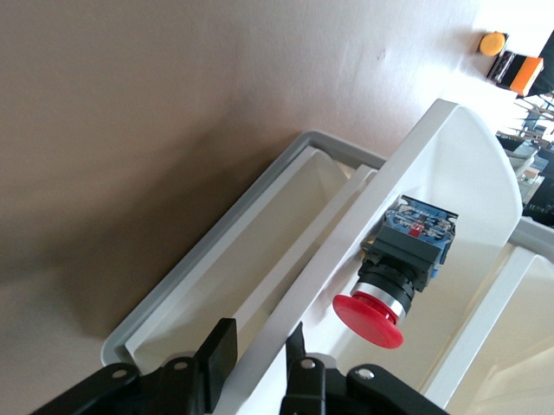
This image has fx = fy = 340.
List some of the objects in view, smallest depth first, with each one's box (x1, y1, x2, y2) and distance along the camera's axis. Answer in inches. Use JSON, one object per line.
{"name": "red emergency stop button", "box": [332, 292, 403, 348], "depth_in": 6.1}
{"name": "gray plastic tray", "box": [101, 131, 385, 365], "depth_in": 10.7}
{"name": "orange and black device", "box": [487, 51, 544, 96], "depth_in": 31.9}

